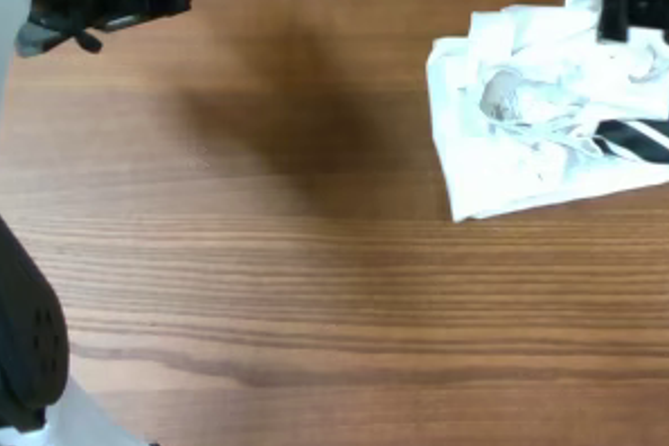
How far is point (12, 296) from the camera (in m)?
0.464
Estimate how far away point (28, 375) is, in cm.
46.9
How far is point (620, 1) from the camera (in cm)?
74.0
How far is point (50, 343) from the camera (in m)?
0.501
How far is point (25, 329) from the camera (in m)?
0.473
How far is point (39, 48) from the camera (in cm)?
78.9
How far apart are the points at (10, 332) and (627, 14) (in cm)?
44.6
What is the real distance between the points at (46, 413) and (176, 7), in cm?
34.9
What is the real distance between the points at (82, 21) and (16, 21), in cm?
17.2
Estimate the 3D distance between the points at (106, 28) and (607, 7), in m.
0.367
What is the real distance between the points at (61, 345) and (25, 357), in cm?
4.8
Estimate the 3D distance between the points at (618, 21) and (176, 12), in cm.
32.6
